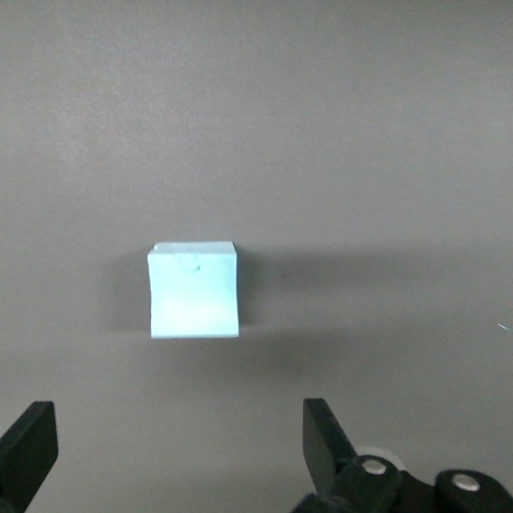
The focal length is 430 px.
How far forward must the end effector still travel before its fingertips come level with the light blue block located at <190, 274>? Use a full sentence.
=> Along the tool axis, the light blue block located at <190, 274> sits beyond the tool tip by 0.13 metres.
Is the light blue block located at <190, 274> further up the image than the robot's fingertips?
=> Yes.
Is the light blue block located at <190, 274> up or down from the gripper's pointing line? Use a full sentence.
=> To aim directly at the light blue block located at <190, 274>, the end effector must shift, in its own frame, up.
